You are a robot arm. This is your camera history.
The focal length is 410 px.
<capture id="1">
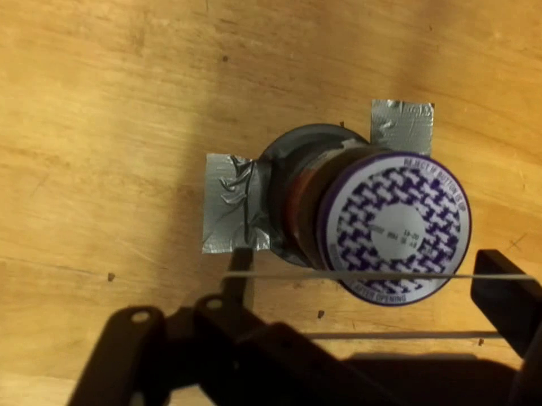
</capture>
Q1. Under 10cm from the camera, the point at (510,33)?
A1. no

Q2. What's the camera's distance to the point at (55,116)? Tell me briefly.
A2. Roughly 26.7cm from the viewpoint.

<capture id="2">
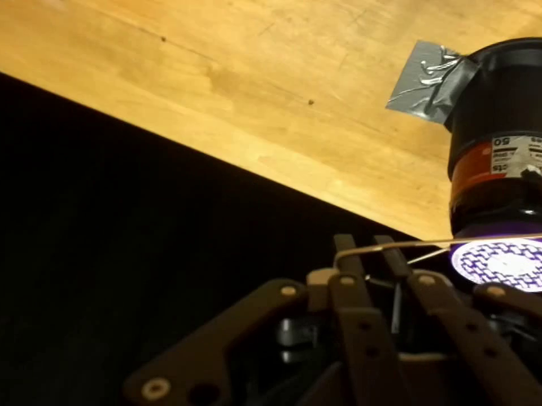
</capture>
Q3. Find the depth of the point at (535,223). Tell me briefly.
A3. It's roughly 22.1cm from the lens.

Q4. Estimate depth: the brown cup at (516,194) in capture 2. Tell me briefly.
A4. About 22.9cm.

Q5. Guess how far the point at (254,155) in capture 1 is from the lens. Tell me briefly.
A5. 28.7cm.

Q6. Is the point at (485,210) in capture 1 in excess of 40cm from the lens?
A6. no

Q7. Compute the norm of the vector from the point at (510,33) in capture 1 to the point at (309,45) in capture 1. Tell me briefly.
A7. ~15.4cm

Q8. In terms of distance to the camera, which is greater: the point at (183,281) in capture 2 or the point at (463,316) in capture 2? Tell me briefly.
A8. That's the point at (183,281) in capture 2.

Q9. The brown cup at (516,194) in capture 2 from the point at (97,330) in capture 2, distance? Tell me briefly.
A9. I'd say 55.3cm.

